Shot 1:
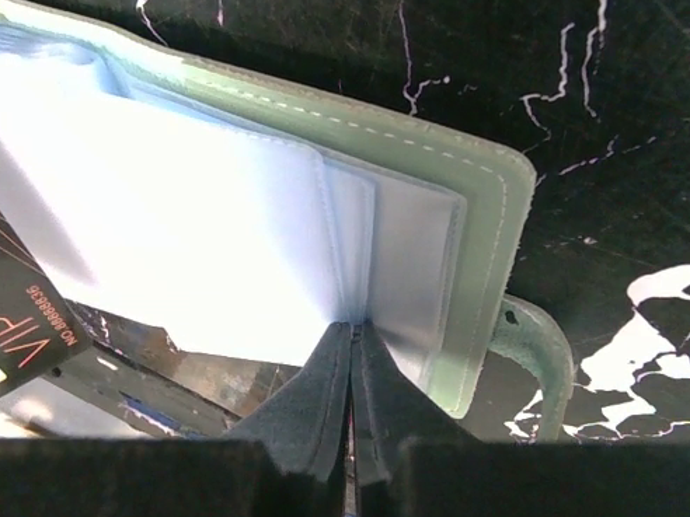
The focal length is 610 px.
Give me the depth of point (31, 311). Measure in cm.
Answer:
15 centimetres
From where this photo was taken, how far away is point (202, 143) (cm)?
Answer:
10 centimetres
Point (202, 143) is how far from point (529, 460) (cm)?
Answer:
8 centimetres
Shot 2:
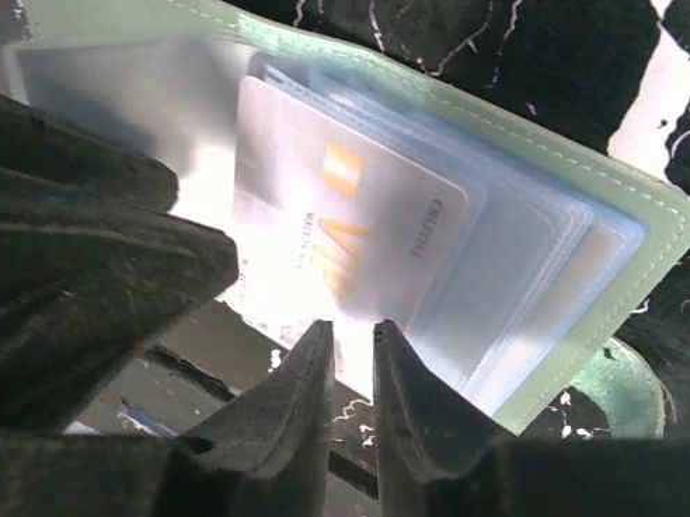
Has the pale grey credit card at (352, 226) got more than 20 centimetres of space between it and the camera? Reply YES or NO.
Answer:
NO
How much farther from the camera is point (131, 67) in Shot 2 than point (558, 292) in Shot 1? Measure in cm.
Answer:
4 centimetres
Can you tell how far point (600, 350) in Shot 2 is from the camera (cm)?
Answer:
14 centimetres
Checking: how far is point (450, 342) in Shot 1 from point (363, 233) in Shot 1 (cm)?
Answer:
3 centimetres
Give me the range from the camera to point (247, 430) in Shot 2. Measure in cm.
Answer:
8 centimetres
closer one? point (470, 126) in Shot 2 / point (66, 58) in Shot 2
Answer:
point (470, 126) in Shot 2
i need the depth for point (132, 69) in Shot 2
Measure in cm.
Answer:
15 centimetres
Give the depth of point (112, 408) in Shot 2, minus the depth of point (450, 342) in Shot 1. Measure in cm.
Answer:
23 centimetres
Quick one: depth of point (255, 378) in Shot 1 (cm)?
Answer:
24 centimetres
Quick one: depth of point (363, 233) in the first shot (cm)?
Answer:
11 centimetres
